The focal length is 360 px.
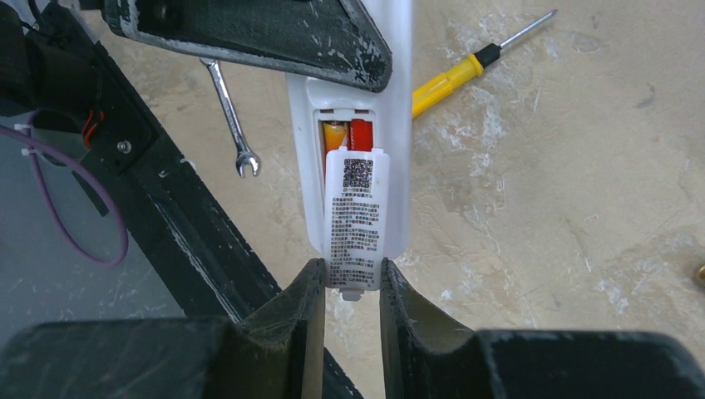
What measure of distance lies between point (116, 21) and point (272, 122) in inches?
9.29

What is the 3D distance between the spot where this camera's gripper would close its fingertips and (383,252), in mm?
14

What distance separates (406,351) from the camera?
7.3cm

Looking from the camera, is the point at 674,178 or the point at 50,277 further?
the point at 50,277

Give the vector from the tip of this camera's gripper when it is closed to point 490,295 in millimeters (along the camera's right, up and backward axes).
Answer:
(112, -50, -153)

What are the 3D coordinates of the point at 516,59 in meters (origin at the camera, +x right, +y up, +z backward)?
(0.125, 0.115, -0.284)

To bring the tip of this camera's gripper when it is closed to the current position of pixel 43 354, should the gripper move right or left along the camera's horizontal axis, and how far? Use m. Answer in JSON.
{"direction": "left", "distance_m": 0.026}

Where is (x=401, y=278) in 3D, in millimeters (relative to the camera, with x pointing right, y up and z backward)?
(14, -24, -116)

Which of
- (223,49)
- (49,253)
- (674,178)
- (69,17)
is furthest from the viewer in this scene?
(49,253)

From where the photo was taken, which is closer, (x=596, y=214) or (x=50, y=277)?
(x=596, y=214)

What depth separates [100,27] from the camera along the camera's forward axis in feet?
1.254

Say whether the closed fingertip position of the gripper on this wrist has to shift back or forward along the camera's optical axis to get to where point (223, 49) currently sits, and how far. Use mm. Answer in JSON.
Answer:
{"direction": "back", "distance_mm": 35}

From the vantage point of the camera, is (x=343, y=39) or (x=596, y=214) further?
(x=596, y=214)

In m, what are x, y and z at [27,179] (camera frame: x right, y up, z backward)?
(-0.393, 0.029, -0.423)

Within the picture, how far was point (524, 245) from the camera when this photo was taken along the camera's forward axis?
292 mm

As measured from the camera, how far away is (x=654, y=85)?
0.860ft

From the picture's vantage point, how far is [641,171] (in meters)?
0.268

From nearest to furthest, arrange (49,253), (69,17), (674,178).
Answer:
(674,178)
(69,17)
(49,253)

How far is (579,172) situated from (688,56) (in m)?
0.106

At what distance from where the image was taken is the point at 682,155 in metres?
0.261

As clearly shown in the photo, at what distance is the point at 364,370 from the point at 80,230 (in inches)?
13.96

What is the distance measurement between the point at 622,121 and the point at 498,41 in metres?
0.111

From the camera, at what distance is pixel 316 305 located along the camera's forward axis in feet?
0.321

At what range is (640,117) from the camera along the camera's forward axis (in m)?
0.266

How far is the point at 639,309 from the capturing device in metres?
0.274

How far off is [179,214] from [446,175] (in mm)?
272

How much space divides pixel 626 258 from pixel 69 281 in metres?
0.565
